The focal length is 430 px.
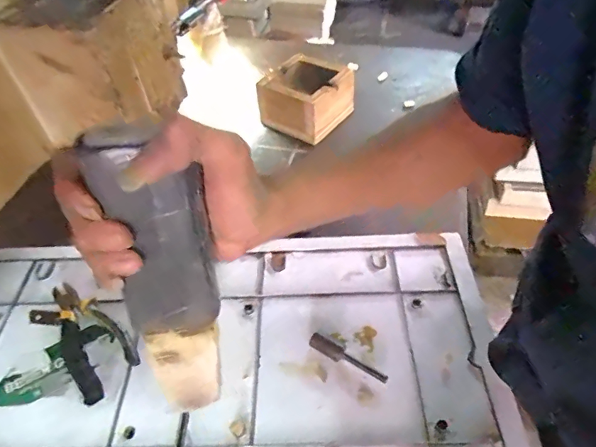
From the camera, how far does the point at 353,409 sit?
41.5 centimetres

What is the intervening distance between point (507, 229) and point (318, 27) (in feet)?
4.538

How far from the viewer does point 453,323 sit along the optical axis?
46.8 cm

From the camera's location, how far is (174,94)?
0.457 meters

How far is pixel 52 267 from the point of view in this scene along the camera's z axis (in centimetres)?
55.0

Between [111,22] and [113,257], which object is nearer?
[113,257]

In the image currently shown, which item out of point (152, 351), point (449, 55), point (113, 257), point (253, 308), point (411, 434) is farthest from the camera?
point (449, 55)

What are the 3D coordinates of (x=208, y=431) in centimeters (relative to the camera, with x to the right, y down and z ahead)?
(-8.3, 19.3, 40.3)

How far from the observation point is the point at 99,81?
1.214ft

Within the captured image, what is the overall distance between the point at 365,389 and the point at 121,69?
1.225 feet

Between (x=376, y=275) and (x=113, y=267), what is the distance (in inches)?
13.54

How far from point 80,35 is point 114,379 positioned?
0.327 m

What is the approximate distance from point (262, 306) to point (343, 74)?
1.368ft

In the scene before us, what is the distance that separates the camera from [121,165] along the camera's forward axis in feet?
0.689

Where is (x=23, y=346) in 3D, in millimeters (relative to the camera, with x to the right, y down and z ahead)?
(-304, 136, 479)

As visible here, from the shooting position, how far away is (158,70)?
42.0cm

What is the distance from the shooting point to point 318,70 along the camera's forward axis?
0.769 meters

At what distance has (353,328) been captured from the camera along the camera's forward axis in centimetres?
47.3

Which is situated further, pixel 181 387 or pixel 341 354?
pixel 341 354

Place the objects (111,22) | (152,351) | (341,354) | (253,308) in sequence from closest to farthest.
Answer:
(152,351) → (111,22) → (341,354) → (253,308)

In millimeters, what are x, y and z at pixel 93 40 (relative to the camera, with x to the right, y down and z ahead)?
(-163, -146, 345)

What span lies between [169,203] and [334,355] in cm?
28.1

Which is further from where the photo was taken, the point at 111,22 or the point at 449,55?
the point at 449,55
